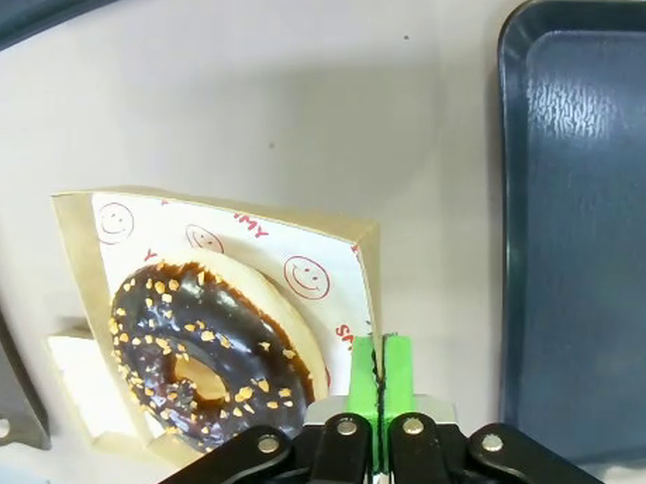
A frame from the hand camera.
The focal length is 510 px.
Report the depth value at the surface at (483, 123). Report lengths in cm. Looks like 29.5 cm.
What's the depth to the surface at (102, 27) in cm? The camera is 32.5 cm from the surface at (102, 27).
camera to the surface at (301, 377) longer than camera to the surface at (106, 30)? no
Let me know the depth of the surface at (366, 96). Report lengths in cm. Estimated at 30.6 cm.
